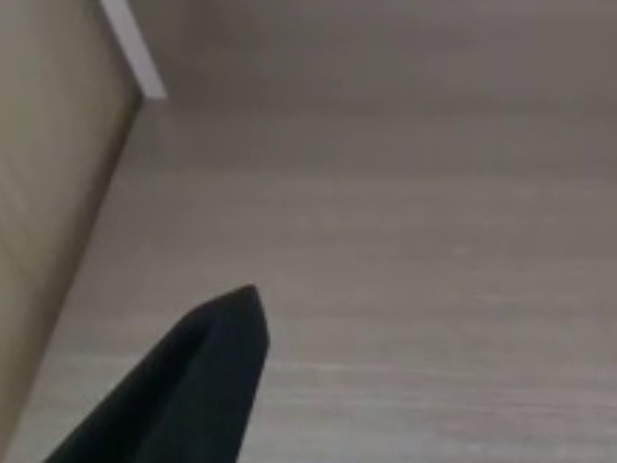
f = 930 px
How far away from the viewer does the surface at column 410, row 61 sit?
a) 25 inches b) 38 inches
a
Need depth of the surface at column 257, row 217 from the camera.
a) 22 inches b) 47 inches
a
From the camera's point of view, is the surface at column 388, row 259 more than 10 inches away?
a) No b) Yes
b
how far away is the surface at column 61, row 41 from the camera in this shot
a) 83 inches b) 22 inches c) 43 inches d) 161 inches
b
In this photo, does the surface at column 69, row 274 lie less than 40 inches from the point the shot was taken from?
a) Yes b) No
a
